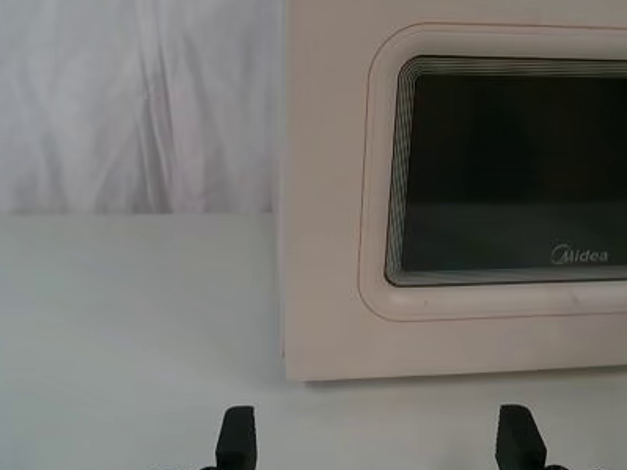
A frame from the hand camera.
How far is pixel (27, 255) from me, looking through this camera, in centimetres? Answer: Approx. 54.2 centimetres.
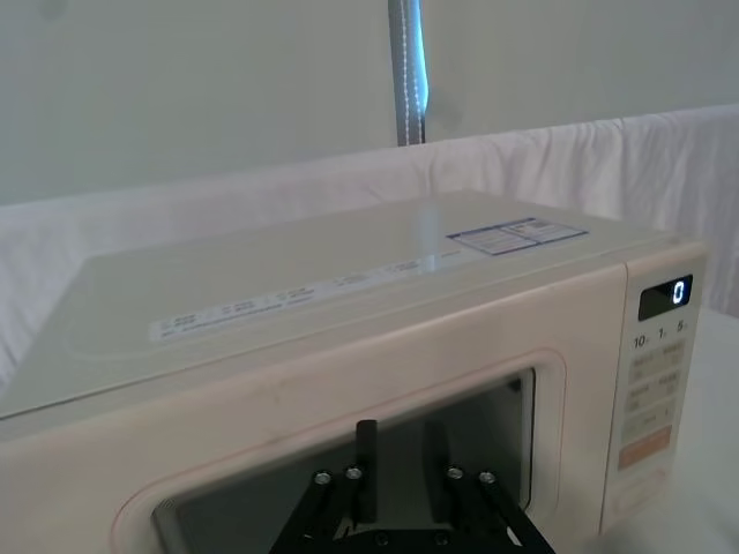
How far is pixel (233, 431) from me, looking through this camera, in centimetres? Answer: Approx. 20.3 centimetres.
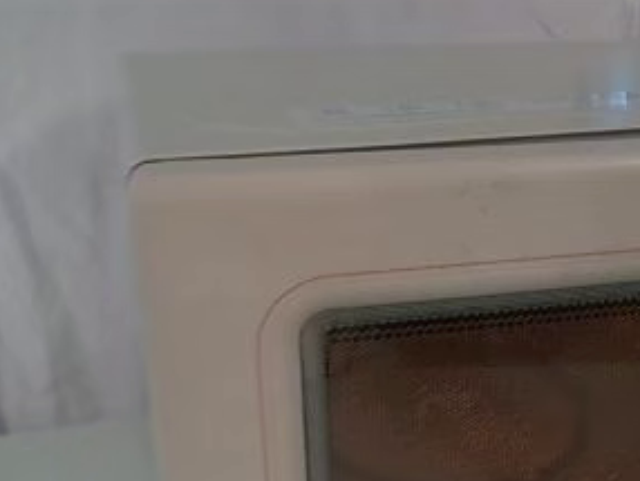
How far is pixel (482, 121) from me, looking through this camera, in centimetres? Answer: Approx. 36.9 centimetres.
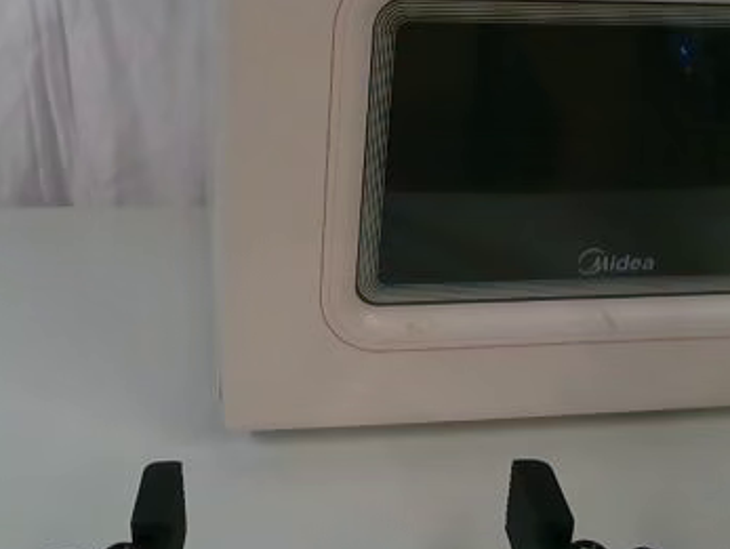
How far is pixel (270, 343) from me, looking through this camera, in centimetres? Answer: Approx. 34.2 centimetres.
